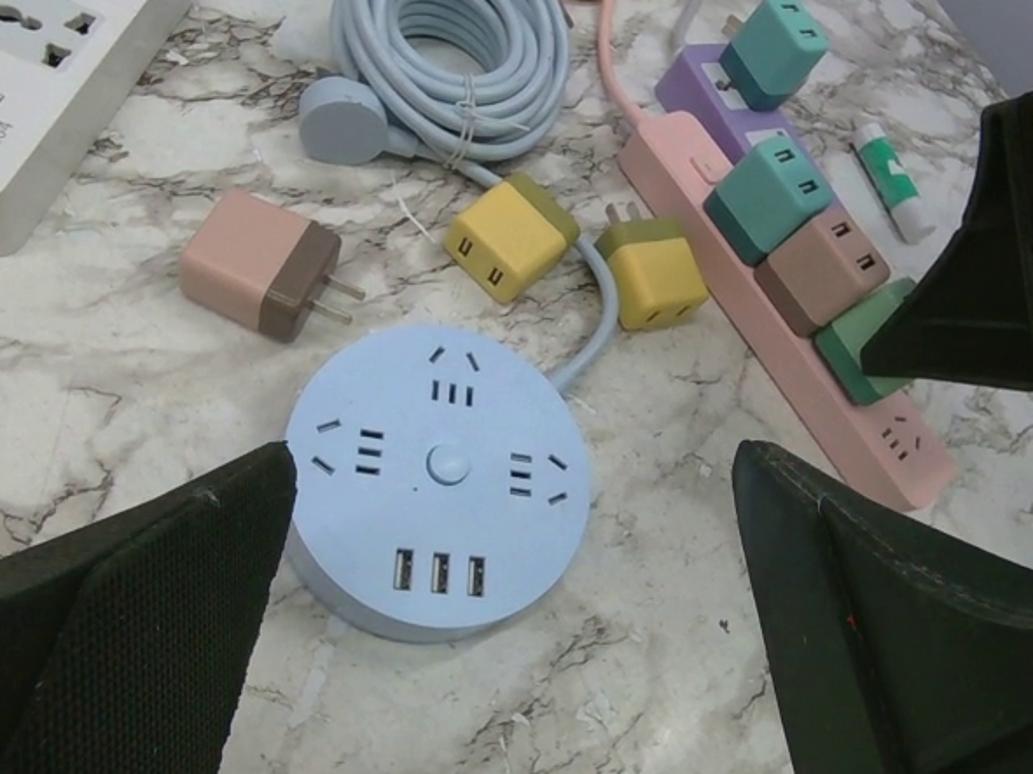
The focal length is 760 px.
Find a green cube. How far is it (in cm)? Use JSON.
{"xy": [773, 193], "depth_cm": 33.6}
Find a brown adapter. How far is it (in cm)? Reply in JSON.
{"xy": [257, 259], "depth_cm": 26.5}
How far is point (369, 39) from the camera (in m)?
0.306
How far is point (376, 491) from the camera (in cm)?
24.3
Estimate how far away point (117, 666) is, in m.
0.087
